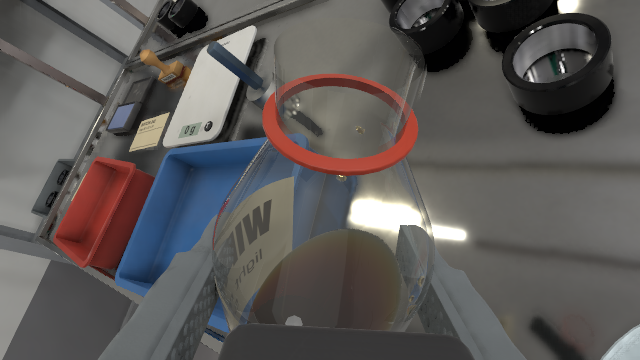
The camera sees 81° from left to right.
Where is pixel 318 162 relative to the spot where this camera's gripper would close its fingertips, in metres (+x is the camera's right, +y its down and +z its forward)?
(0.000, -0.029, -0.092)

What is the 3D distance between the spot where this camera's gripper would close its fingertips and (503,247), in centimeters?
17.1

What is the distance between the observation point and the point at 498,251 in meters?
0.272

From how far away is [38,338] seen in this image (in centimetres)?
154.5

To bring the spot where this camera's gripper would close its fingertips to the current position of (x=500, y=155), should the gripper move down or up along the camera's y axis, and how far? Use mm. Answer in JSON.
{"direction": "up", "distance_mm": 45}

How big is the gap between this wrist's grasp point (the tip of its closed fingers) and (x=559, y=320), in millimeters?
177

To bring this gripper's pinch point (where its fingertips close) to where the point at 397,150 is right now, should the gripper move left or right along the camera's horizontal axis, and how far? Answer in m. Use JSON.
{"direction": "right", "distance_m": 0.017}

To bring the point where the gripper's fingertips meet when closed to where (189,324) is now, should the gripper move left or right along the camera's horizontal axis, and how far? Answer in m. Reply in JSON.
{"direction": "left", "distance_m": 0.034}

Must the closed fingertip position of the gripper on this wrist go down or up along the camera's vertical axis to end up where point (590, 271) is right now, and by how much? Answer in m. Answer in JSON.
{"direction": "down", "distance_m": 0.032}

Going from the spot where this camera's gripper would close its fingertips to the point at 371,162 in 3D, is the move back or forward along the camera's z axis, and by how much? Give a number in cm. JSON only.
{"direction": "back", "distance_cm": 9.1}

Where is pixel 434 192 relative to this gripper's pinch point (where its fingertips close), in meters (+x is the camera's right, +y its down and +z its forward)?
(0.099, -0.014, 0.155)

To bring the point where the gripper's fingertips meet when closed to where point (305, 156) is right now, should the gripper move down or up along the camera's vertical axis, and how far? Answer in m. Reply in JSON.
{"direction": "up", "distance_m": 0.030}

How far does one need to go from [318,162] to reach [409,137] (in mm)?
22

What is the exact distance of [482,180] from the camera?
0.300 meters

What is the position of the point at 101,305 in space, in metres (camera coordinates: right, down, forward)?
(-1.007, 0.578, 1.719)

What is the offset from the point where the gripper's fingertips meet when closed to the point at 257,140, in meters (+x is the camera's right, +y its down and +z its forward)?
(-0.071, -0.070, 0.261)

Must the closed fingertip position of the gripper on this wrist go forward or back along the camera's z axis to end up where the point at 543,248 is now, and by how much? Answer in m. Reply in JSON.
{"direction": "forward", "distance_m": 0.088}

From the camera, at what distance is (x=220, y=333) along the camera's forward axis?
1.352 feet

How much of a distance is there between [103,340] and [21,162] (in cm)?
87.1

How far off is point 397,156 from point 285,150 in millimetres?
23
